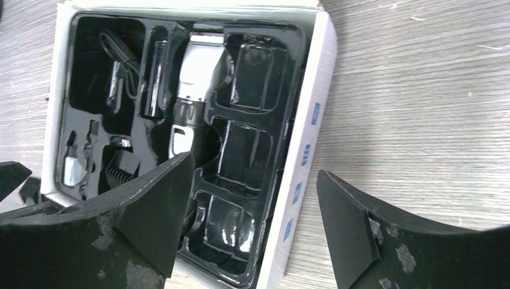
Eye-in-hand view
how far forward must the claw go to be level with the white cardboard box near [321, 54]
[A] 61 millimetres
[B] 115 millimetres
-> A
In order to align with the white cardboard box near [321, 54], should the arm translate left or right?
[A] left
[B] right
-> B
